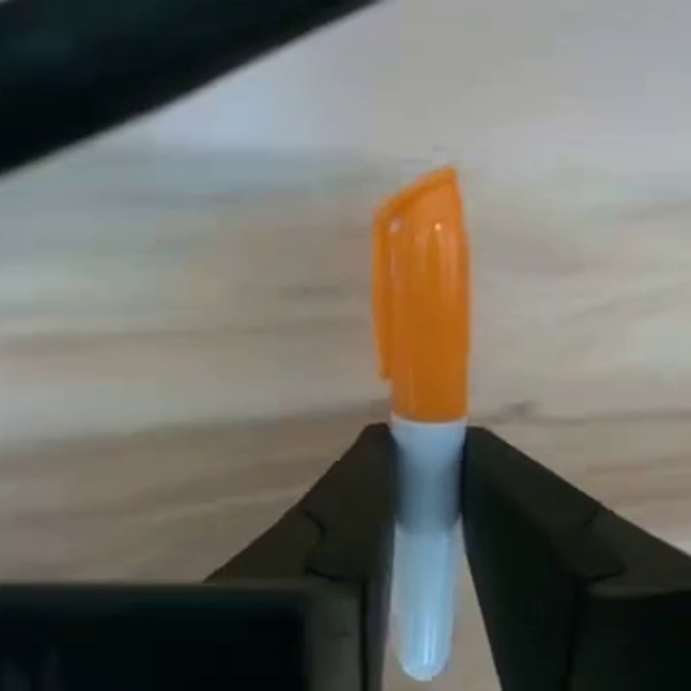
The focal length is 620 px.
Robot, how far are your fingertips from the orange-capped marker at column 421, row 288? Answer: 3.2 cm
